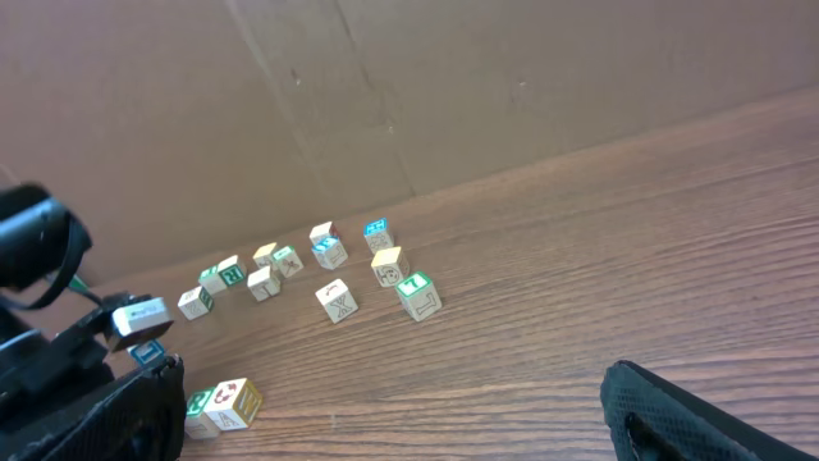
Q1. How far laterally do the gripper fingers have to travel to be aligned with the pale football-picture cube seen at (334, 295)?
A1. left 3.0 in

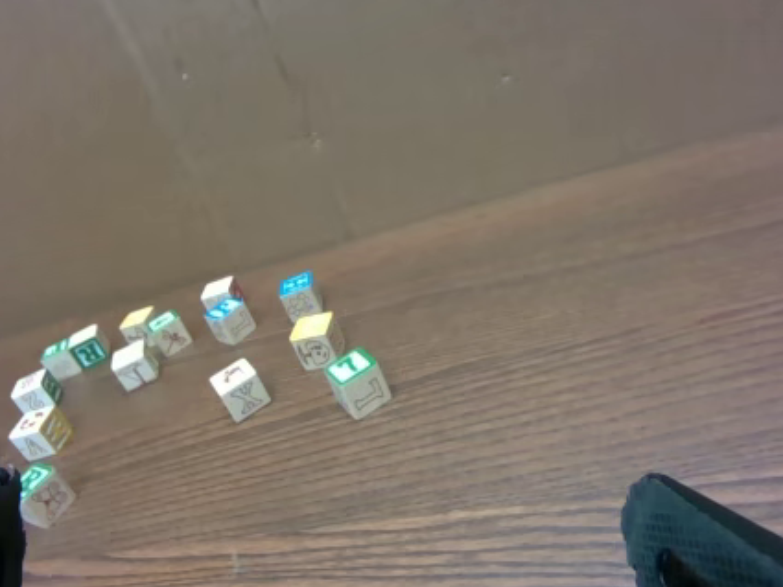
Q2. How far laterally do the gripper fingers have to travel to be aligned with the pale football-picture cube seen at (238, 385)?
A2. left 3.0 in

